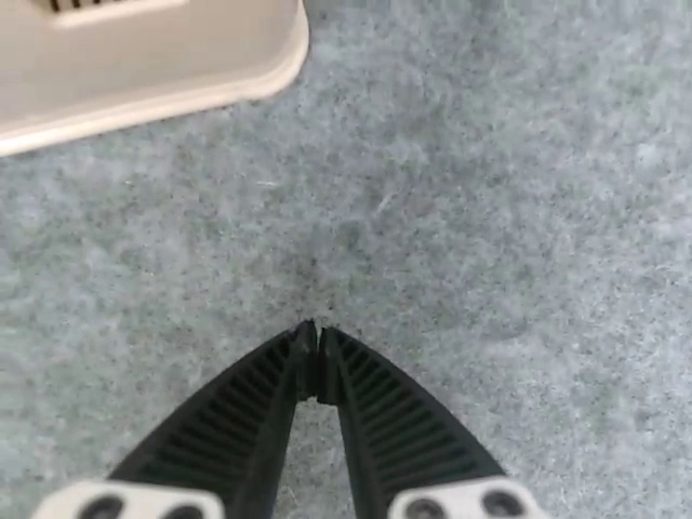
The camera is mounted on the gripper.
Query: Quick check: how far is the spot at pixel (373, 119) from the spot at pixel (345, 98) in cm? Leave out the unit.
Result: 1.0
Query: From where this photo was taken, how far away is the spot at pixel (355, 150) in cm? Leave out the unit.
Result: 14.0
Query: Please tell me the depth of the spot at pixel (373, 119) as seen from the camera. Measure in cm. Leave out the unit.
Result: 14.1
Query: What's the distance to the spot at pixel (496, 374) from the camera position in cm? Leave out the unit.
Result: 14.8
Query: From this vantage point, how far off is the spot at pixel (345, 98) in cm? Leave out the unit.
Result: 13.9
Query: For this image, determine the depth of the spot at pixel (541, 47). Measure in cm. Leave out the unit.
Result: 14.6
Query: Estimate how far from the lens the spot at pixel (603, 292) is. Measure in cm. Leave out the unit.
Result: 15.2
